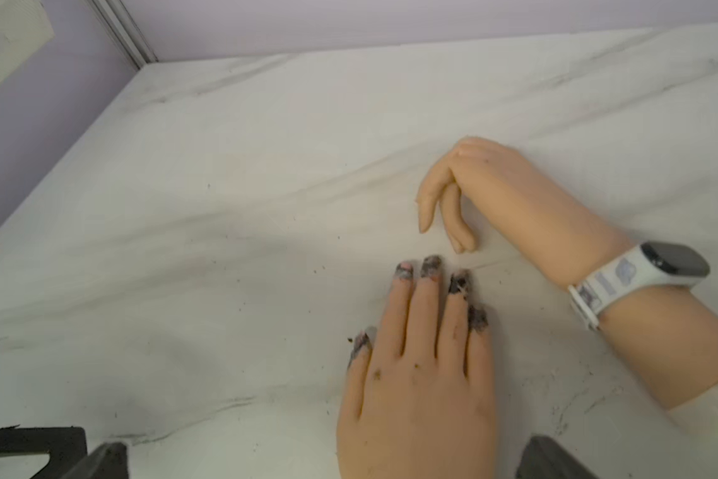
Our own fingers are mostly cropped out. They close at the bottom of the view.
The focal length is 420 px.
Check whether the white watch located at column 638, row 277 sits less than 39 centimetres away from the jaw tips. Yes.
